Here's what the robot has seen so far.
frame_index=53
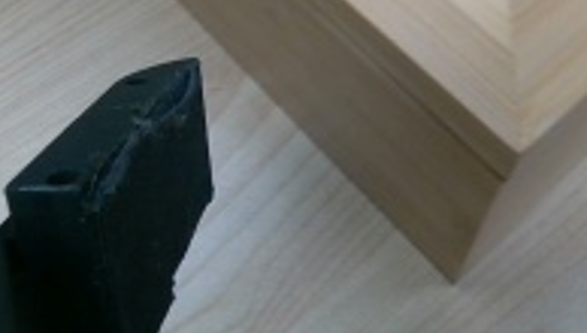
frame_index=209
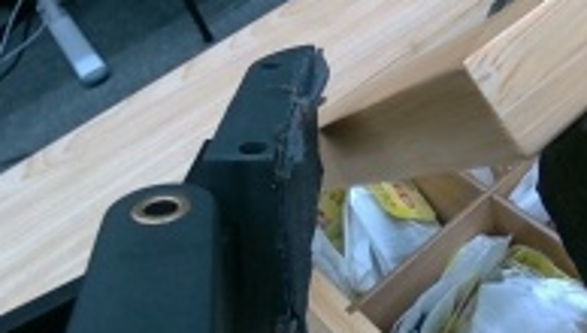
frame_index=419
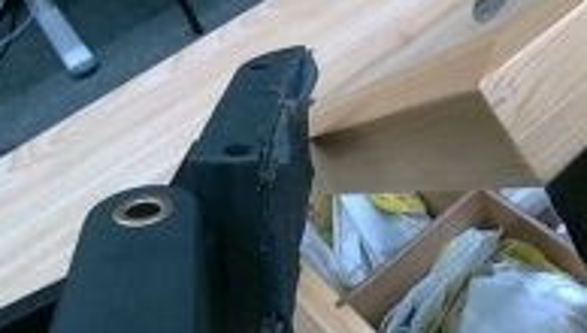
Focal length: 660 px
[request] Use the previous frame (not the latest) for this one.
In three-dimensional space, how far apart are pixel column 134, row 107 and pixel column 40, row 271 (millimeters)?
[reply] The segment joining pixel column 134, row 107 and pixel column 40, row 271 has a length of 132 mm.
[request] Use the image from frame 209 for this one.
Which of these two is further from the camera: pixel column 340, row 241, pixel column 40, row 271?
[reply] Checking pixel column 340, row 241 against pixel column 40, row 271, the farther from the camera turns out to be pixel column 40, row 271.
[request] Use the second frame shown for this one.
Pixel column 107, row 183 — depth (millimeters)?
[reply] The camera sees pixel column 107, row 183 at a depth of 426 mm.
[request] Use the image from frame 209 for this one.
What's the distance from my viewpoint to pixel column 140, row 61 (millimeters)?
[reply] The scene depth at pixel column 140, row 61 is 1772 mm.
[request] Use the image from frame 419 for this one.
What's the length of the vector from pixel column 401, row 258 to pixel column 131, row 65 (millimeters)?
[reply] The segment joining pixel column 401, row 258 and pixel column 131, row 65 has a length of 1585 mm.
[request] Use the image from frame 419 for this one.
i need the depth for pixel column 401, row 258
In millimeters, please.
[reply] The estimated depth of pixel column 401, row 258 from the camera is 230 mm.
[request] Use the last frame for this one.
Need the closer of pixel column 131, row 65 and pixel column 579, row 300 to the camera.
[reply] In the depth comparison of pixel column 131, row 65 and pixel column 579, row 300, the closer one is pixel column 579, row 300.
